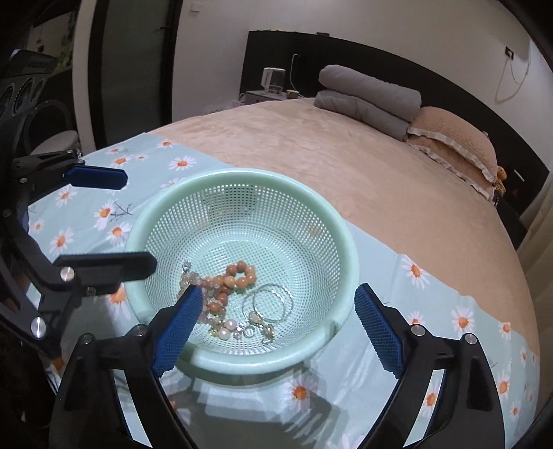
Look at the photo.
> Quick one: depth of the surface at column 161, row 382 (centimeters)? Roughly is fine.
Approximately 14 cm.
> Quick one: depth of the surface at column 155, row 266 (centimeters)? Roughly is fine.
Approximately 9 cm.
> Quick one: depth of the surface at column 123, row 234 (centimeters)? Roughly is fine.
Approximately 24 cm.
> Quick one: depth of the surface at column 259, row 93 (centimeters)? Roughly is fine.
Approximately 144 cm.
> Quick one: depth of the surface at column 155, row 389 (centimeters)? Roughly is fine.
Approximately 4 cm.
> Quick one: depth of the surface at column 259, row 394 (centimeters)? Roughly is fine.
Approximately 15 cm.
